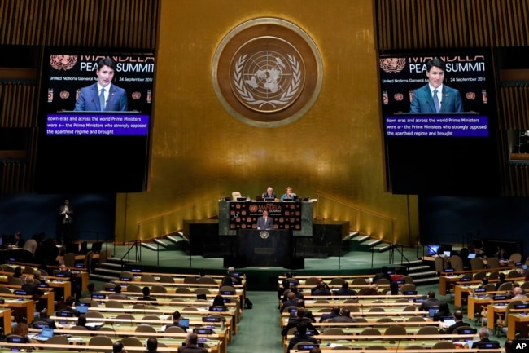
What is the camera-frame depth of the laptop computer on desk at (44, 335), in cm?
1078.9
